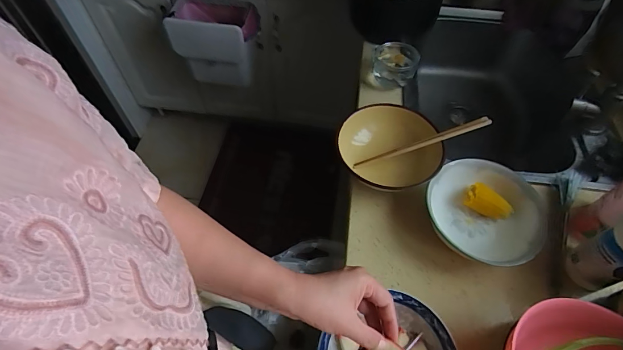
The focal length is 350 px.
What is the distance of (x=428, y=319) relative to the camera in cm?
45.2

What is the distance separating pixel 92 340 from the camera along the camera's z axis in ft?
0.56

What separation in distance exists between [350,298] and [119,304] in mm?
226

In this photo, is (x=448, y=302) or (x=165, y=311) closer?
(x=165, y=311)

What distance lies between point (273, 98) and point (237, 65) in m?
0.25

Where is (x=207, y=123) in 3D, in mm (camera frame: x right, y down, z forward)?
(-507, -254, 1687)

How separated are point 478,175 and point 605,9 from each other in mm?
480

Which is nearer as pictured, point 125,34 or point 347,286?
point 347,286

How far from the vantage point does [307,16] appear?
1.07 m

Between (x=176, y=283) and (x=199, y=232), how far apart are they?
0.347ft

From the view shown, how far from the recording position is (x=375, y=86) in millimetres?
756

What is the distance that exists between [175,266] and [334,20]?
0.97 metres

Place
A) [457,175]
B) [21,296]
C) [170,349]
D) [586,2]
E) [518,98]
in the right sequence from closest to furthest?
[21,296], [170,349], [457,175], [586,2], [518,98]

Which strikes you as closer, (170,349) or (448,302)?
(170,349)

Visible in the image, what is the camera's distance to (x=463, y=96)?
0.97 metres

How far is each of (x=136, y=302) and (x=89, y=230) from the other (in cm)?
4.9

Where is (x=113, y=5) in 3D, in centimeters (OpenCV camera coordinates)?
(-66.6, -57.2, 116.4)

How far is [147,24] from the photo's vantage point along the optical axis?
121.4 centimetres

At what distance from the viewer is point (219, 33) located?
1.04 meters

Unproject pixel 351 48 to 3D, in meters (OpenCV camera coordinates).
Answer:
(0.126, -0.405, 1.101)

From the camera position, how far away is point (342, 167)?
147.8cm

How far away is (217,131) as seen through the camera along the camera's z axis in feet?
5.50

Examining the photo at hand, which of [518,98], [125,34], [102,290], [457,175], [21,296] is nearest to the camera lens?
[21,296]
